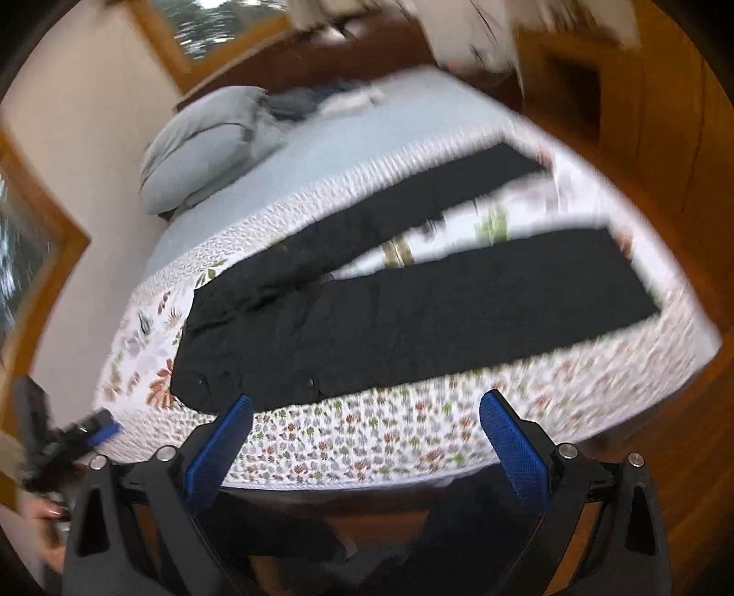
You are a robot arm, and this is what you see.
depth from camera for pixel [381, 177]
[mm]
701
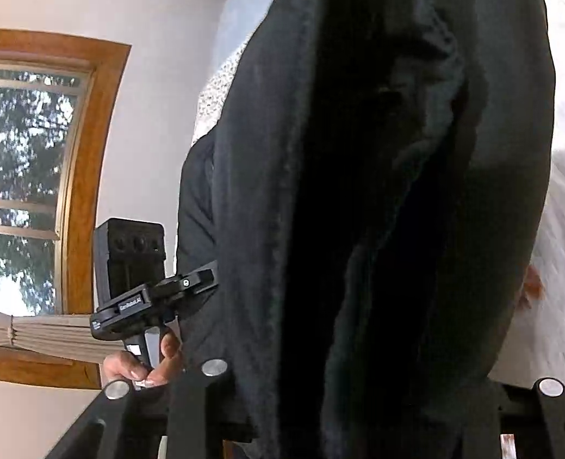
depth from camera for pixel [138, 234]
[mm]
290
